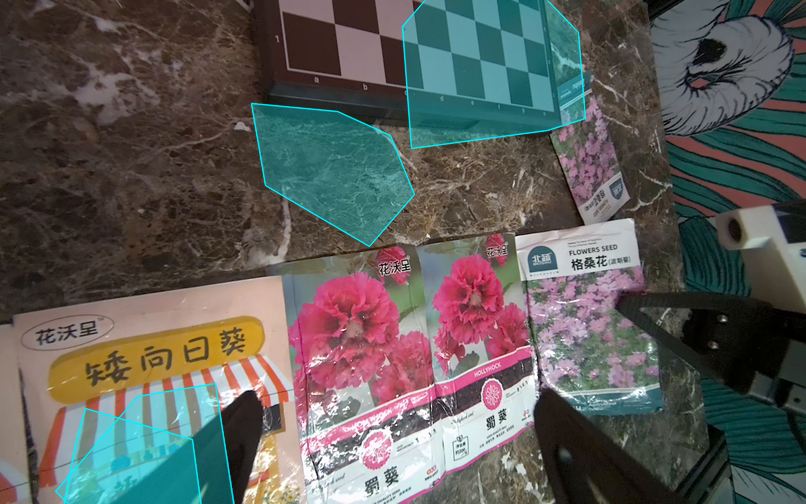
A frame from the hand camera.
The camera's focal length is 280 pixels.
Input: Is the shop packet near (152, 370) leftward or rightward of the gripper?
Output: left
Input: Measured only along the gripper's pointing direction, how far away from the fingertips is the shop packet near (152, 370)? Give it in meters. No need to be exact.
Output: approximately 0.04m
